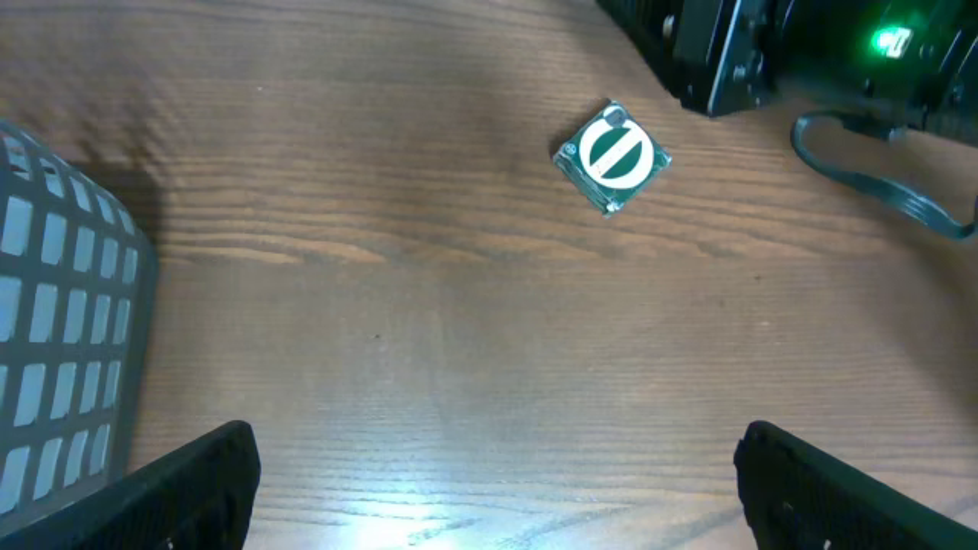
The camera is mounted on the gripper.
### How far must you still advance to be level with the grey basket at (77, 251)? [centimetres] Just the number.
15.7

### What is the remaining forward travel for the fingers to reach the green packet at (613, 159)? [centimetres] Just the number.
30.0

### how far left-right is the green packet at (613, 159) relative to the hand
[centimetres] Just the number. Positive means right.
8.9

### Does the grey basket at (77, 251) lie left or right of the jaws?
left

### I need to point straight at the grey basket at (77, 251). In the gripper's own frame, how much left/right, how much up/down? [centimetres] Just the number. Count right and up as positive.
[-21.0, -2.5]

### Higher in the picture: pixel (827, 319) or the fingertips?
pixel (827, 319)

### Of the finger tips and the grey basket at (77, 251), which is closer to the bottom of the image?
the finger tips

